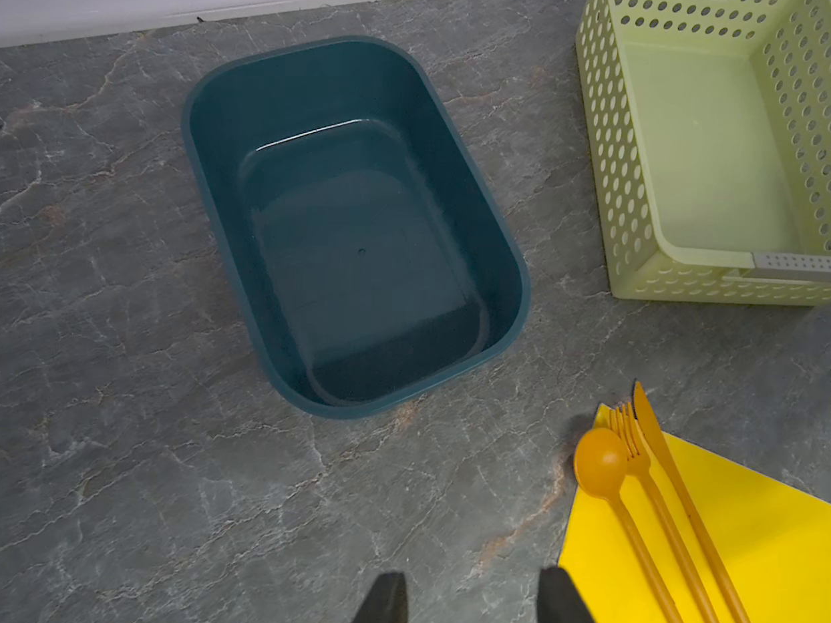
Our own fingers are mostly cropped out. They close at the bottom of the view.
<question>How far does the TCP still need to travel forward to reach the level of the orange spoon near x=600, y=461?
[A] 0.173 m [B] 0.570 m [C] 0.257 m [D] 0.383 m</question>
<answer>A</answer>
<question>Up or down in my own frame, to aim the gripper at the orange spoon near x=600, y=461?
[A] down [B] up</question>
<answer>A</answer>
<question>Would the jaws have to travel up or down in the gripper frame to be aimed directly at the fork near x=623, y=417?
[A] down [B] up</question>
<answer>A</answer>
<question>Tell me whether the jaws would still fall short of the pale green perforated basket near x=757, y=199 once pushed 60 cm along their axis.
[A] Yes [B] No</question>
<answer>B</answer>
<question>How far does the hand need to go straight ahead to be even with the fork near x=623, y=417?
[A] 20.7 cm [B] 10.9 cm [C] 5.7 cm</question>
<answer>A</answer>
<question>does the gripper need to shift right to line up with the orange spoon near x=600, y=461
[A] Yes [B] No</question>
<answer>A</answer>
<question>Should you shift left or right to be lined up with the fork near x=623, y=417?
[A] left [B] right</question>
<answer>B</answer>
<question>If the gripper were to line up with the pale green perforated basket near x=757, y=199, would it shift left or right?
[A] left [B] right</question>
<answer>B</answer>
